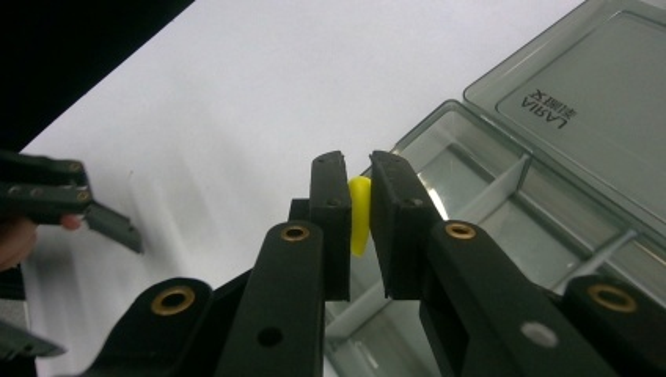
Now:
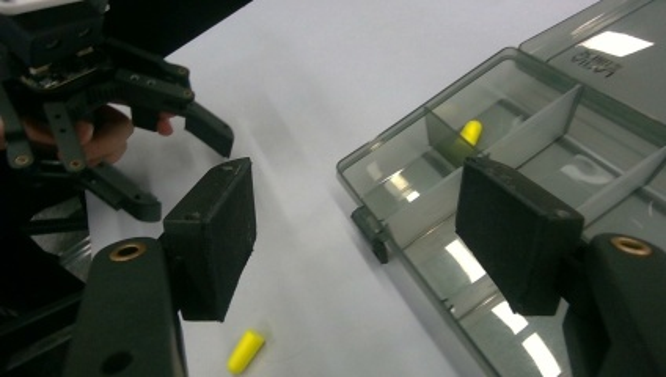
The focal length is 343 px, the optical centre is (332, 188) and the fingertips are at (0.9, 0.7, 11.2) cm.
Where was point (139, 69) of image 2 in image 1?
[19, 178]
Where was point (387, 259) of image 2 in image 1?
[333, 351]
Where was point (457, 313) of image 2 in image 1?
out of view
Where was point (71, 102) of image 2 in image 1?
out of view
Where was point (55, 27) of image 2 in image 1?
out of view
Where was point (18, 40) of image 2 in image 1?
out of view
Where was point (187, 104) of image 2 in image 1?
[86, 207]
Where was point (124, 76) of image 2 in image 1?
[3, 190]
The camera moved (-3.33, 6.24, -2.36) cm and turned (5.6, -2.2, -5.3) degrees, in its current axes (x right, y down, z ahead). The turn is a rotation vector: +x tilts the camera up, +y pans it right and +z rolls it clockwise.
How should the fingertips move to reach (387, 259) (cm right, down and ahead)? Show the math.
Match in image 1: (333, 351)
Lens distortion: small
With the camera's turn undone = (333, 351) rotated by (-5.6, 2.2, 5.3) degrees = (329, 394)
Parallax in y = 394 - 259 = 135 px
Pixels from centre = 394 - 188 = 206 px
Depth = (focal length * move down - pixels from centre * move ahead) / parallax = (343 * 6.24 - 206 * (-2.36)) / 135 = (2140.32 - (-486.16)) / 135 = 2626.48 / 135 = 19.5 cm
Right of the camera = (x - centre x) * depth / focal length = (387 - 332) * 19.5 / 343 = 3.1 cm
Down from the camera = (y - centre y) * depth / focal length = (259 - 188) * 19.5 / 343 = 4.0 cm
Offset = (right, down, depth) - fingertips = (3.1, 4.0, 19.5) - (0.9, 0.7, 11.2) = (2.2, 3.3, 8.3) cm
Is that point where the fingertips would close? no
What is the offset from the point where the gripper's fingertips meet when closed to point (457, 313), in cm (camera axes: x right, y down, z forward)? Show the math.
Match in image 1: out of view, so can't triangulate
Estimated depth ≈ 16.6 cm
Right of the camera = (x - centre x) * depth / focal length = (457 - 332) * 16.6 / 343 = 6.0 cm
Down from the camera = (y - centre y) * depth / focal length = (313 - 188) * 16.6 / 343 = 6.0 cm
Offset = (right, down, depth) - fingertips = (6.0, 6.0, 16.6) - (0.9, 0.7, 11.2) = (5.1, 5.3, 5.4) cm
Is that point where the fingertips would close? no
